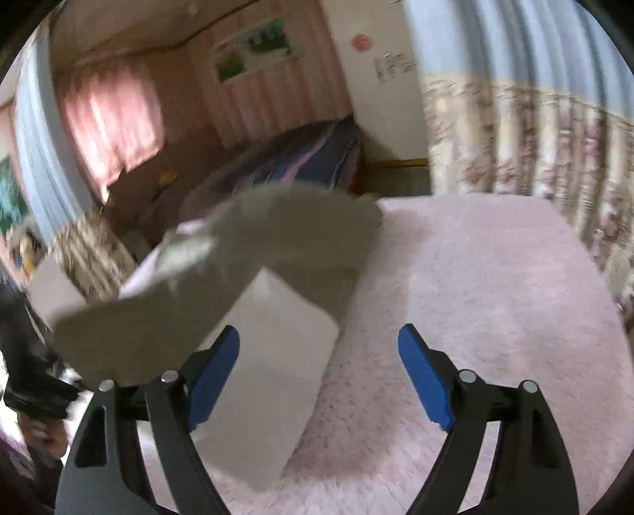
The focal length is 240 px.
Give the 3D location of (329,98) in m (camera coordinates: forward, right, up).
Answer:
(2.590, 0.151, 2.032)

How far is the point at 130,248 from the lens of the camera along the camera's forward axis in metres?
1.86

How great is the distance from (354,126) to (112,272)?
242.1cm

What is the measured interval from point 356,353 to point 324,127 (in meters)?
2.72

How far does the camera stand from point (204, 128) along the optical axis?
9.887ft

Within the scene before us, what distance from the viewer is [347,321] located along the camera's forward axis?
273 millimetres

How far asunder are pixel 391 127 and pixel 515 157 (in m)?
2.19

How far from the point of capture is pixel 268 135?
3.11 metres

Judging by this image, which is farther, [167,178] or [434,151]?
[167,178]

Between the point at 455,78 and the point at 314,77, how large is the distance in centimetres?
292.9

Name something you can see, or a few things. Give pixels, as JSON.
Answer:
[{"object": "garment", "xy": [285, 246]}]

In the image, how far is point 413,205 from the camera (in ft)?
1.38

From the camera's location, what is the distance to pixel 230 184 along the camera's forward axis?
1.58 m

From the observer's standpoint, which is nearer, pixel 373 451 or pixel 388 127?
pixel 373 451

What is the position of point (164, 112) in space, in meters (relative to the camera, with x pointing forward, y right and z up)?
(2.352, -2.055, 1.982)

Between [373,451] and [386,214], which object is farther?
[386,214]

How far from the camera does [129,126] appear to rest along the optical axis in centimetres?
188.1

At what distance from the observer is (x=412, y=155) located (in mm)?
2279
